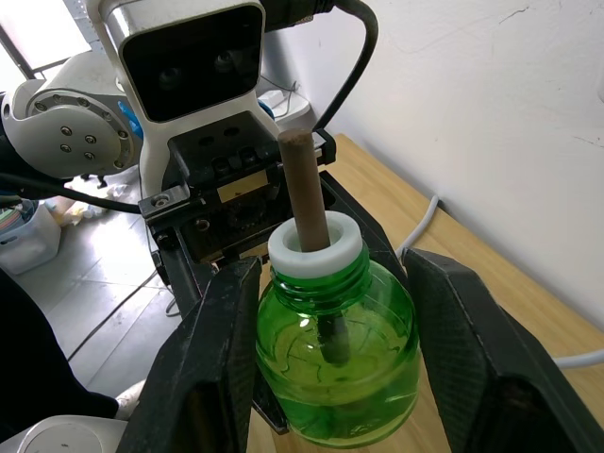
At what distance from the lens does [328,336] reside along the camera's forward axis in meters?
0.085

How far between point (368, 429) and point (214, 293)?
0.053 meters

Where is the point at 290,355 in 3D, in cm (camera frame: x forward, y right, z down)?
(8.9, -0.3, 3.0)

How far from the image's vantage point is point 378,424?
9.0cm

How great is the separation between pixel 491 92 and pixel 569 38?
0.076 meters

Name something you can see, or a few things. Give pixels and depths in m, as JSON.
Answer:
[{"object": "brown wick", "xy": [305, 193], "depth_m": 0.074}]

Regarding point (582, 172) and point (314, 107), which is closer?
point (582, 172)

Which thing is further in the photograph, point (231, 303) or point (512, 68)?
point (512, 68)

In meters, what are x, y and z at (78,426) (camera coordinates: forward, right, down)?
(0.323, -0.200, 0.174)

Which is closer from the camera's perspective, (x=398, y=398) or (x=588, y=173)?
(x=398, y=398)

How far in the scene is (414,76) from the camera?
0.373 m

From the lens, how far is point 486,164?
323mm

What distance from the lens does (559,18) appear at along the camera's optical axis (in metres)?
0.208

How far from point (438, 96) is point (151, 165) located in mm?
298

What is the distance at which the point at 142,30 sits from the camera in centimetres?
9.9

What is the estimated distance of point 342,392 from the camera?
0.085m

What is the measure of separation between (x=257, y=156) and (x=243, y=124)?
0.073 feet

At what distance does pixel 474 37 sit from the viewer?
274mm
